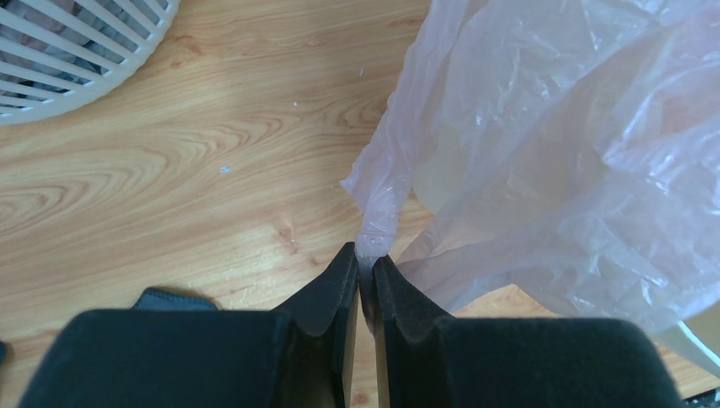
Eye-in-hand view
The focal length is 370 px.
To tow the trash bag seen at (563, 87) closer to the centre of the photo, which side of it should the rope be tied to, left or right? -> left
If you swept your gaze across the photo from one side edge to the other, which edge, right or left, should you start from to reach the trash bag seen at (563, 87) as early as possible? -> right
